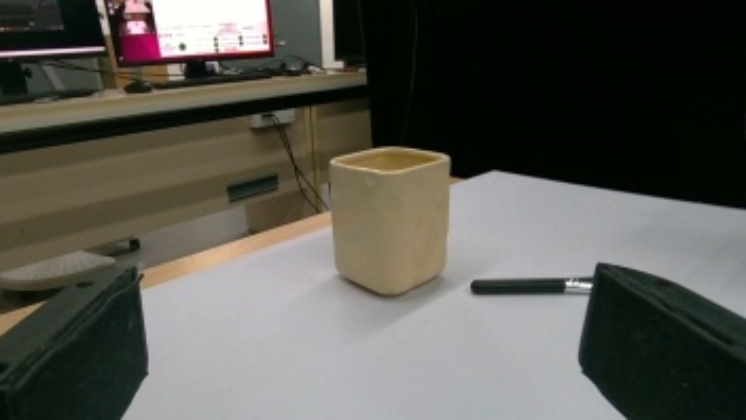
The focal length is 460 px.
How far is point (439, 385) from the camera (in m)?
0.287
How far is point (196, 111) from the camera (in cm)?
118.2
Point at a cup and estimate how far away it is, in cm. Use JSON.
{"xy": [388, 179], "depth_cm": 34.3}
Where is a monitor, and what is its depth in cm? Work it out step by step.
Pixel: (191, 32)
Edge pixels: (111, 39), (272, 39)
Size in pixels = 272 − 111 = 161 px
Physical size ≈ 61.0 cm
Depth = focal length × physical size / size in pixels = 460 × 61.0 / 161 = 174.3 cm
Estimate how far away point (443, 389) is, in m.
0.283
